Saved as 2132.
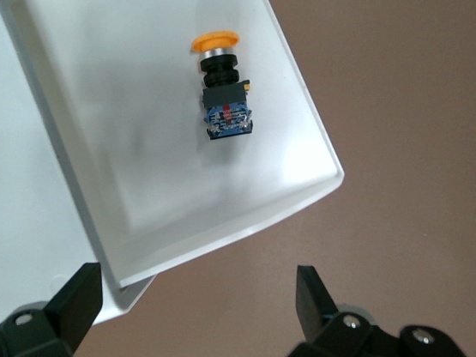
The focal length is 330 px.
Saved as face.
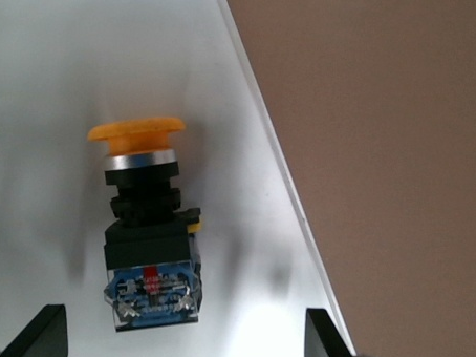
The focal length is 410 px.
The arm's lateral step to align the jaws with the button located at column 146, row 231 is 1.6 cm left.
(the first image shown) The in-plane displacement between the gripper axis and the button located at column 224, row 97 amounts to 1.2 cm right and 9.1 cm up.
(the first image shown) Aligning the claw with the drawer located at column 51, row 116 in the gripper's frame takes 10.8 cm left and 7.6 cm up.
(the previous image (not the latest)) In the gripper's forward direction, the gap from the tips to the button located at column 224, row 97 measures 9.9 cm.
